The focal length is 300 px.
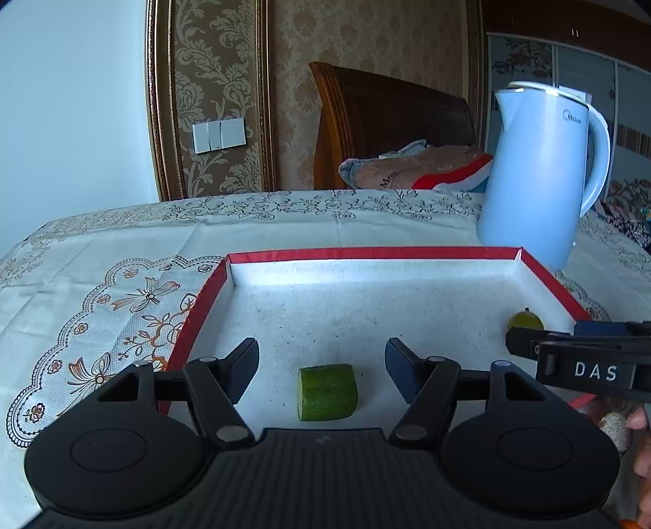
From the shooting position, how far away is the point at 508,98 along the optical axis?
0.273 meters

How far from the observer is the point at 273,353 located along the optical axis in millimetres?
216

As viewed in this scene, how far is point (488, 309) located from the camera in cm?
25.0

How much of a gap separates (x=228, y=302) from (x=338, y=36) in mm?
1294

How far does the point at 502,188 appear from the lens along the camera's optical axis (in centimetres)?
32.8

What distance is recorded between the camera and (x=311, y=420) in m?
0.164

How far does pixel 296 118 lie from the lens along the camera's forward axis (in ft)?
3.438

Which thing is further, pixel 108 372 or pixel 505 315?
pixel 505 315

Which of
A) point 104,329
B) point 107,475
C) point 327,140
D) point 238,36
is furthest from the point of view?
point 327,140

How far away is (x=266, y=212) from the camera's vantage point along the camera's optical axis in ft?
1.531

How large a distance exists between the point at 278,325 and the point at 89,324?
195 mm

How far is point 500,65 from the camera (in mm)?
2411

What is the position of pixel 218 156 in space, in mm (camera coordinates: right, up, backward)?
(-314, 348, -841)

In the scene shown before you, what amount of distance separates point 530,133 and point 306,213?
342mm

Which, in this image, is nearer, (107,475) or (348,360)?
(107,475)

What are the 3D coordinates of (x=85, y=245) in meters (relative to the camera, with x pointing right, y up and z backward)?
(-0.383, 0.041, -0.384)

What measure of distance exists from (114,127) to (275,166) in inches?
23.67

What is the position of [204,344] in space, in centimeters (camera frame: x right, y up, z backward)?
(-8.5, -5.3, -20.7)

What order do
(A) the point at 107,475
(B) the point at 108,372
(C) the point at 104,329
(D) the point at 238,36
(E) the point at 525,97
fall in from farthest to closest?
1. (D) the point at 238,36
2. (E) the point at 525,97
3. (C) the point at 104,329
4. (B) the point at 108,372
5. (A) the point at 107,475

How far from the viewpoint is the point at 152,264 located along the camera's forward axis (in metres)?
0.333

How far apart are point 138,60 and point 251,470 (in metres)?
0.910

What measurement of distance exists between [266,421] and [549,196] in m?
0.376

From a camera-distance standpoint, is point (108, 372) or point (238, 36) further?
point (238, 36)
